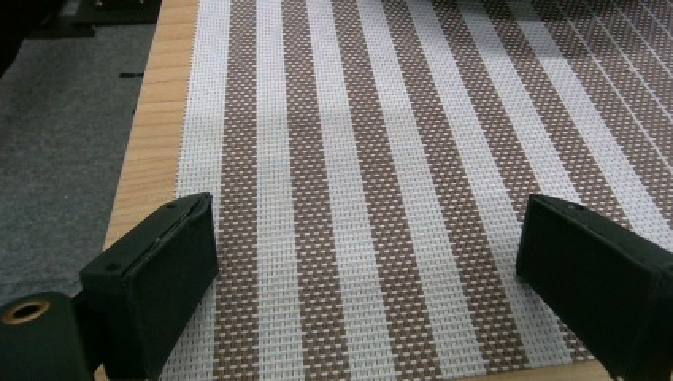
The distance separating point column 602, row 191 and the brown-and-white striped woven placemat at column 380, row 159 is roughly 7.2 cm.
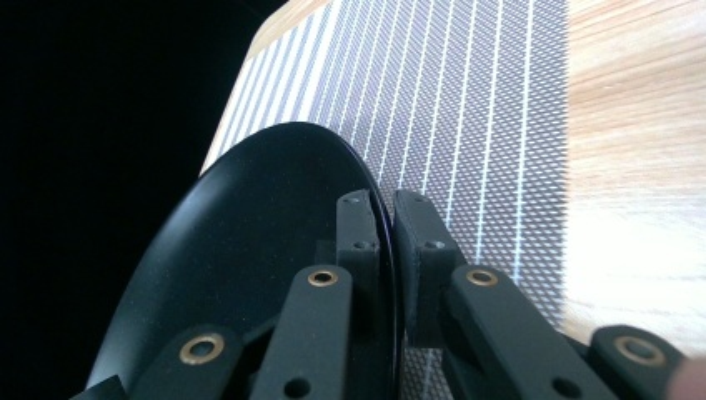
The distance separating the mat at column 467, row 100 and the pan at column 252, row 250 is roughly 13.3 cm.
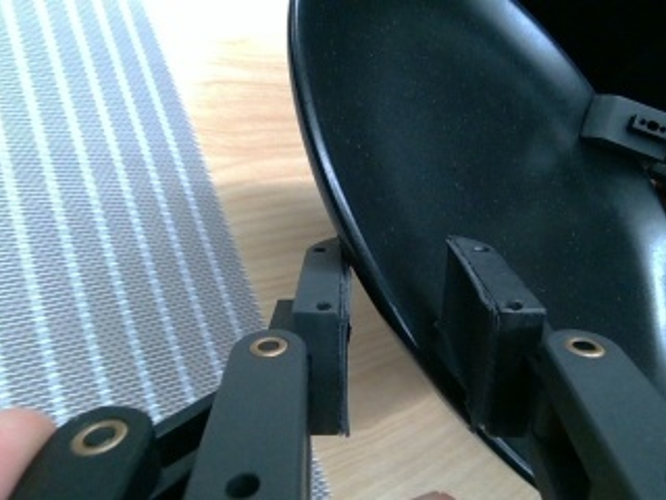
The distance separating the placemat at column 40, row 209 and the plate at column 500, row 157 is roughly 18.4 cm.
